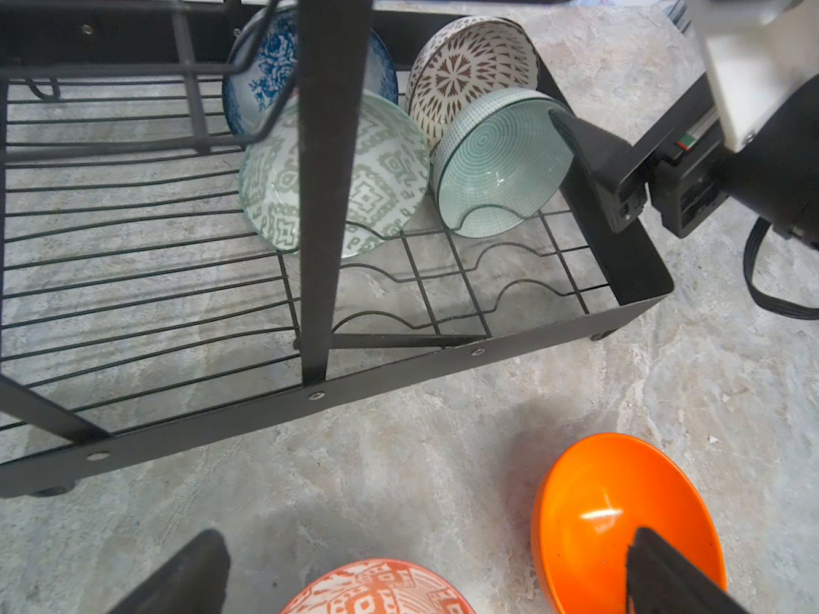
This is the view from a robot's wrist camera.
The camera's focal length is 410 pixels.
- the orange bowl located at 615,487 separation from fingertips (centimeters): 20.7
- the blue-white floral bowl located at 250,91 side relative to gripper (left/right): left
- the blue-white floral bowl located at 250,91 along-axis offset from the gripper tips (centimeters): 26.9
- the rack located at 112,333 horizontal side vs hand: left
- gripper-frame up/down to the blue-white floral bowl located at 250,91 (centimeters): up by 8.8
